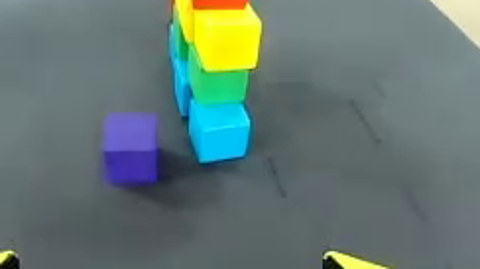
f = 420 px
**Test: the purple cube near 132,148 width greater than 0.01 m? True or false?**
true

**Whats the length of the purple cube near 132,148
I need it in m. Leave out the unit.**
0.043

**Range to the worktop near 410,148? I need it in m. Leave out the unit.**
0.267

